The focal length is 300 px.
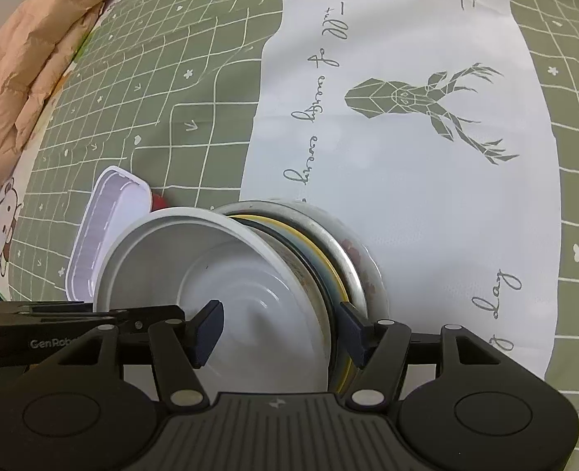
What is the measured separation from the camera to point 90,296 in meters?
0.325

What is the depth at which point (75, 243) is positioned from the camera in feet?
1.004

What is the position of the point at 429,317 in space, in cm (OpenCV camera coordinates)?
(10.8, 6.2, 21.3)

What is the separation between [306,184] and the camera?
0.269 meters

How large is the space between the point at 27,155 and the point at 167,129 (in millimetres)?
497

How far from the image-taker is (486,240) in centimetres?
20.9

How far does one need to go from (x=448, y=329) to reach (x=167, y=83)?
420mm

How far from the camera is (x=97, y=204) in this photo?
0.313m

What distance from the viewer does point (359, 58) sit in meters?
0.274

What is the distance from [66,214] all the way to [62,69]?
18.03 inches

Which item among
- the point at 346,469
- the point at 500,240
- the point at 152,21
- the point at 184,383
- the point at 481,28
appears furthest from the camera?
the point at 152,21

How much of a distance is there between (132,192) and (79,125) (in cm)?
25.2

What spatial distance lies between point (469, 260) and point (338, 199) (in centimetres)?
12.1

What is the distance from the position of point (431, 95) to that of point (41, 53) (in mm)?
819

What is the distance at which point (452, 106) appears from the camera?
23.5 centimetres

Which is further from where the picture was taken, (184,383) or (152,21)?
(152,21)

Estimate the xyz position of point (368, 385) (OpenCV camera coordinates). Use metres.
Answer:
(0.018, 0.033, 0.062)

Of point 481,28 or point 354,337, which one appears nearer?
point 354,337

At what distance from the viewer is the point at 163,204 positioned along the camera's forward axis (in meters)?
0.288

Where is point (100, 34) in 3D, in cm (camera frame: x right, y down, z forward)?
(-43.9, -47.7, 50.6)

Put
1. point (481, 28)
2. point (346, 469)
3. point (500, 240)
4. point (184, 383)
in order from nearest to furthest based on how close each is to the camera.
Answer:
point (346, 469), point (184, 383), point (500, 240), point (481, 28)

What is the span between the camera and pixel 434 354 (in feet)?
0.278

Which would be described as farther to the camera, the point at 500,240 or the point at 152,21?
the point at 152,21
